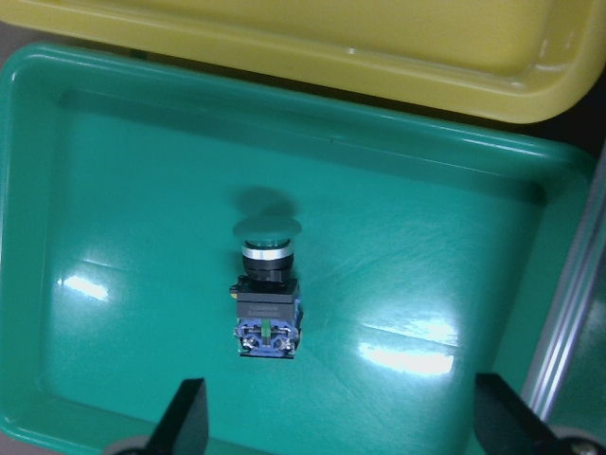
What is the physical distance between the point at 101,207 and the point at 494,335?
254 millimetres

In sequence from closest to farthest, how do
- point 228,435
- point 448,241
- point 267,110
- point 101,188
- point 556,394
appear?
point 556,394 < point 267,110 < point 448,241 < point 101,188 < point 228,435

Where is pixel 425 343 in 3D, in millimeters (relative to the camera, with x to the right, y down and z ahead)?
(74, 71, 269)

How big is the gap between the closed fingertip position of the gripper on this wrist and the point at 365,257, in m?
0.11

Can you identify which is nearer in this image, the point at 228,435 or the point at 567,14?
the point at 567,14

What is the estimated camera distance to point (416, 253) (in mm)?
259

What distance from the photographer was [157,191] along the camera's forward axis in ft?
0.89

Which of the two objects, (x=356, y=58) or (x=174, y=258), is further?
(x=174, y=258)

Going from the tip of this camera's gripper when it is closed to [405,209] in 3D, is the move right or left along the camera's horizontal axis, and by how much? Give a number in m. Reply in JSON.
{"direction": "right", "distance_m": 0.046}

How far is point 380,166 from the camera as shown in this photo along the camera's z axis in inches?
9.90

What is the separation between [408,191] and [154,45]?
15.6 centimetres

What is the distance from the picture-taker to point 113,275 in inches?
11.26

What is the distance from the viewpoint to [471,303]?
26.0 cm

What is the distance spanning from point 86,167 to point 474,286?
0.25 meters

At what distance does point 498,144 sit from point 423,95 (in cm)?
4.5

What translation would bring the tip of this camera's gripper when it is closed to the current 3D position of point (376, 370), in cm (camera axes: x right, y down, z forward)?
(3.3, 3.2, 11.6)

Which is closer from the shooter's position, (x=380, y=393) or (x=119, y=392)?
(x=380, y=393)

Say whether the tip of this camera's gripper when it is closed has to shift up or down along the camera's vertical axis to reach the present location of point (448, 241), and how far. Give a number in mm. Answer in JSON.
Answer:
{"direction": "up", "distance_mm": 50}

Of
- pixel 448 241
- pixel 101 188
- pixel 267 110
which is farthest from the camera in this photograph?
pixel 101 188

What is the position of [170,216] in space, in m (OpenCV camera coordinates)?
(-0.083, -0.007, 0.273)

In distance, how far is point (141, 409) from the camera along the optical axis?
302 millimetres

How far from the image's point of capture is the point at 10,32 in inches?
10.38

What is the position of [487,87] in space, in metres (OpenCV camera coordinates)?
(0.088, -0.067, 0.211)

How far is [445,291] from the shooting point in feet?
0.86

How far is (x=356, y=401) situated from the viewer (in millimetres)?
282

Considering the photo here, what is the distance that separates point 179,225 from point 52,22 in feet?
0.42

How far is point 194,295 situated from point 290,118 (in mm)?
128
